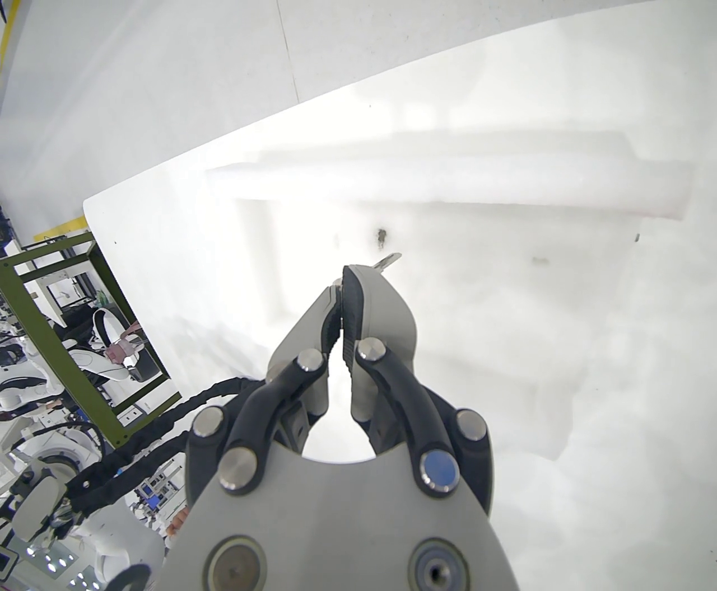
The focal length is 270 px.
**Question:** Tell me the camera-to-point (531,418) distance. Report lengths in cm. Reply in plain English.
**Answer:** The camera sees point (531,418) at a depth of 19.2 centimeters.

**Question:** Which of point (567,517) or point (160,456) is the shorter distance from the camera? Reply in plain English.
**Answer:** Measured from the camera, the closer of point (567,517) and point (160,456) is point (567,517).

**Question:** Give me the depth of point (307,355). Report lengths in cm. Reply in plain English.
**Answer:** Point (307,355) lies at roughly 8.6 centimeters from the camera.

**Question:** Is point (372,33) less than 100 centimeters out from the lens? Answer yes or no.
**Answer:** yes

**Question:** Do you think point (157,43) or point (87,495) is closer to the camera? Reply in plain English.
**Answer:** Between point (87,495) and point (157,43), the nearer to the camera turns out to be point (87,495).

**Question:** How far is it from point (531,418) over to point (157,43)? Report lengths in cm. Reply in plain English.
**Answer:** A string stretched from point (531,418) to point (157,43) would measure 155.7 centimeters.

